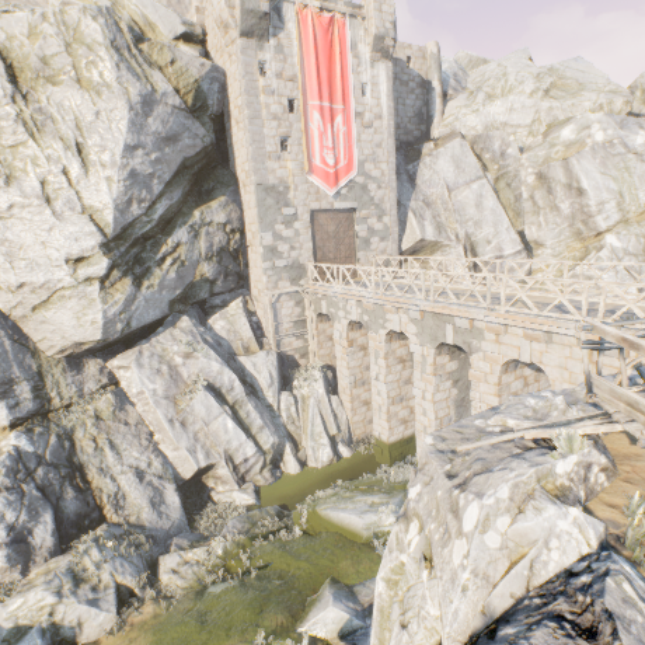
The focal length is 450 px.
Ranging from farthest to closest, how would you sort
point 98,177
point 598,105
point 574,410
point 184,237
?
point 598,105 > point 184,237 > point 98,177 > point 574,410

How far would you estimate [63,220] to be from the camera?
18.3m

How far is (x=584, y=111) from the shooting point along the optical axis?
29.6m

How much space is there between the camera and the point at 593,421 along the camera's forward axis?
209 inches

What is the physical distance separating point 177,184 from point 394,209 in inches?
490

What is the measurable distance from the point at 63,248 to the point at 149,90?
7.84m

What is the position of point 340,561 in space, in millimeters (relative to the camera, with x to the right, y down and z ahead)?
(568, 7508, 13881)

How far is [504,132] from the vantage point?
30.7 meters

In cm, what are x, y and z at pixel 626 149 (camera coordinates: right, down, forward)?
(1829, -1039, 2654)

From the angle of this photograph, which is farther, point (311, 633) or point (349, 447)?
point (349, 447)

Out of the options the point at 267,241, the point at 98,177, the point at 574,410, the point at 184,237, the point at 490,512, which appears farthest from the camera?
the point at 267,241

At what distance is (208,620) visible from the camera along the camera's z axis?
40.8 feet

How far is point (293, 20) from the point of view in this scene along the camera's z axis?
73.2 feet

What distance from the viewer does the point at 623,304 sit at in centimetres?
1389

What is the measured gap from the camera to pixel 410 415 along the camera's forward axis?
21.1 m

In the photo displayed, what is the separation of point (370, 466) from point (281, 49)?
67.7 ft

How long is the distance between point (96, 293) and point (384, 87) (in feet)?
61.8

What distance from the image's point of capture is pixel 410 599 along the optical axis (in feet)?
14.3

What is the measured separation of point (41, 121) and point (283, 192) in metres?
10.5

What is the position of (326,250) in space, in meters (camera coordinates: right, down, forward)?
(0.24, -4.02, 25.27)

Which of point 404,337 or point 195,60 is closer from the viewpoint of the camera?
point 404,337

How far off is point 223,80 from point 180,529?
20.9 m
